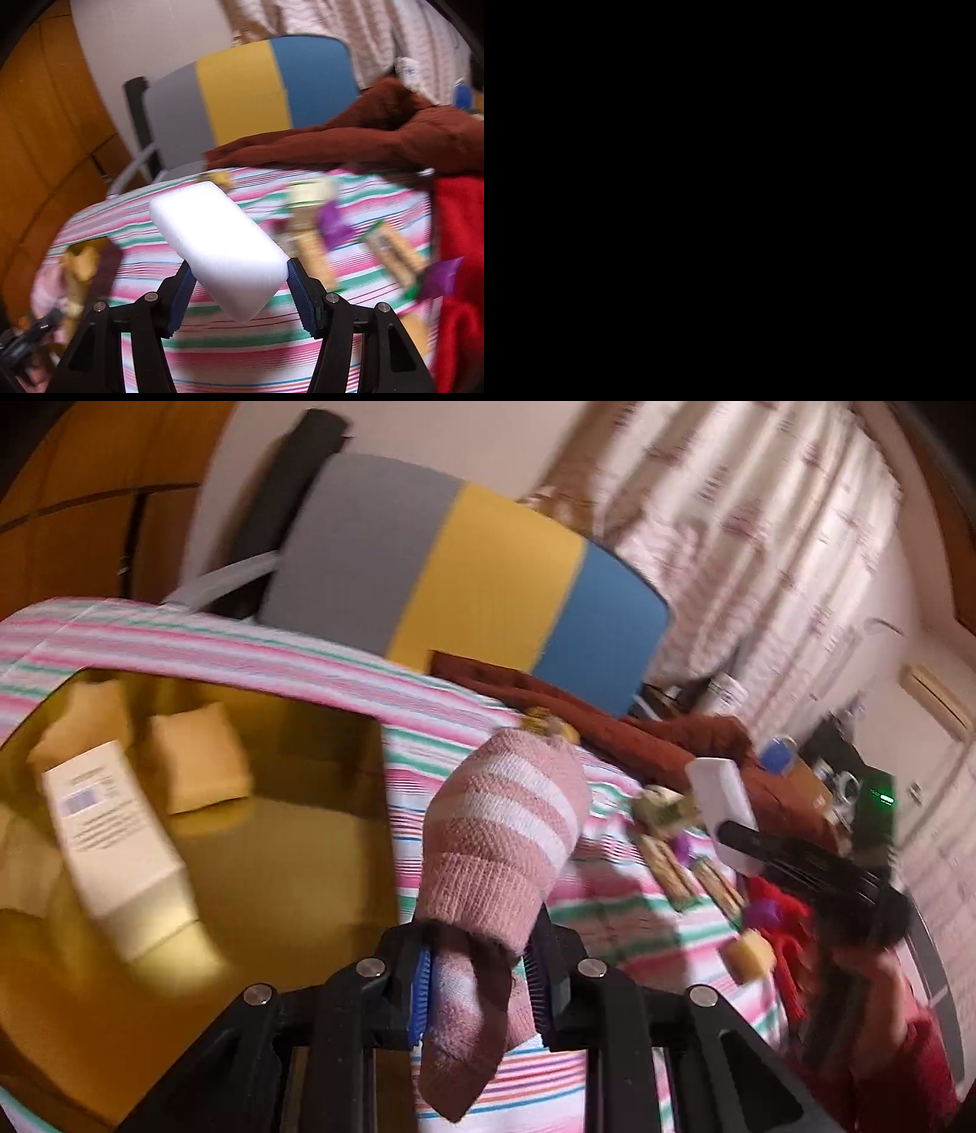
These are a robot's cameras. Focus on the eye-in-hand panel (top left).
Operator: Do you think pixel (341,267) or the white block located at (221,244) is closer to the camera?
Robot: The white block located at (221,244).
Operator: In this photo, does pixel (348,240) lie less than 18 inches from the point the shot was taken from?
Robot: Yes.
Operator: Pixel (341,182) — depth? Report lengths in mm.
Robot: 280 millimetres.
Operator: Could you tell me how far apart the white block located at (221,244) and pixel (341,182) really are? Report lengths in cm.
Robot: 25.9 centimetres.
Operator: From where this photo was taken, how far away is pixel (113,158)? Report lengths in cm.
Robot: 113.2 centimetres.
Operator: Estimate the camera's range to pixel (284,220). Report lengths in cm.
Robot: 25.8 centimetres.
